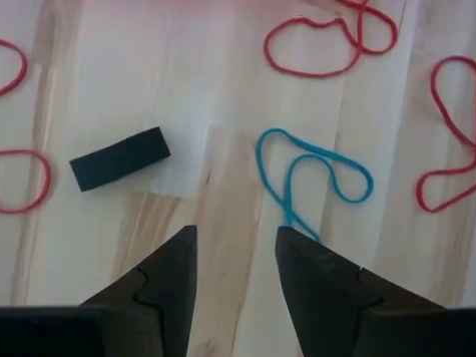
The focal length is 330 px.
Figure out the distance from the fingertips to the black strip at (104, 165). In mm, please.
about 103 millimeters
